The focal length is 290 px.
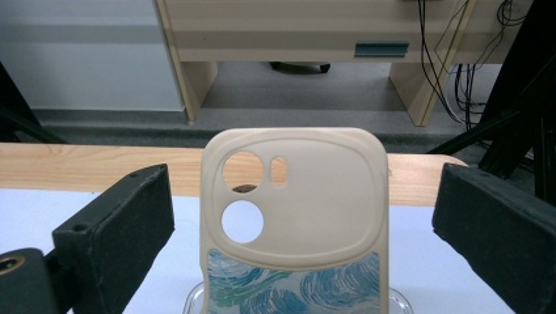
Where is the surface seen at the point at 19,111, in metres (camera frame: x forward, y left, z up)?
(1.226, 1.120, 0.194)

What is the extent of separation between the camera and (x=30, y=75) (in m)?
1.36

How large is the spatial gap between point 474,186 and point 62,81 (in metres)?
1.74

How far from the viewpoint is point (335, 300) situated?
11.9 cm

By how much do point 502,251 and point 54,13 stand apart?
5.236 feet

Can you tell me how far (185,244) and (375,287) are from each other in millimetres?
161

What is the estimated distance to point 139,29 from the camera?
119.1cm

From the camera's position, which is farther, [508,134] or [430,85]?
[430,85]

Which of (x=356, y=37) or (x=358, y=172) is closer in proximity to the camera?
(x=358, y=172)

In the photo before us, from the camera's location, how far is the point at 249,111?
61.74 inches

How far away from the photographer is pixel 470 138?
1041 mm

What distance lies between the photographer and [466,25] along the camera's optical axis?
1104 millimetres

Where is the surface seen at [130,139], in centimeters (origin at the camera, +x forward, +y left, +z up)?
(141.2, 73.1, 8.5)

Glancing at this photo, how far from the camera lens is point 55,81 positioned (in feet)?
4.51

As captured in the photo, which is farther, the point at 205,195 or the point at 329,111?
the point at 329,111

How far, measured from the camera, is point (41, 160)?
346 millimetres

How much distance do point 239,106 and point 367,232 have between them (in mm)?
1552

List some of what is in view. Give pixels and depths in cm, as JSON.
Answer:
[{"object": "cream phone case", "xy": [295, 216], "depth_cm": 12.4}]
